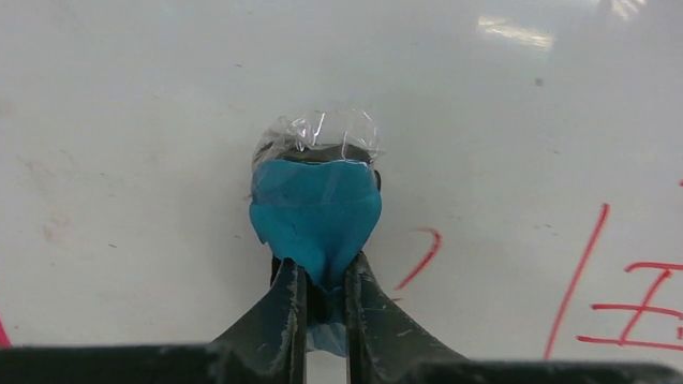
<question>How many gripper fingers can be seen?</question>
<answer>Two</answer>
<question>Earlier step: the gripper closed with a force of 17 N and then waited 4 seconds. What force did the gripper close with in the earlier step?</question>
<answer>17 N</answer>
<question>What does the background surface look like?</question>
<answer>It is a smooth, shiny white surface, like a whiteboard, with some smudges and specks.</answer>
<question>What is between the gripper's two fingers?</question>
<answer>A teal item with clear plastic around its top end is between the fingers.</answer>
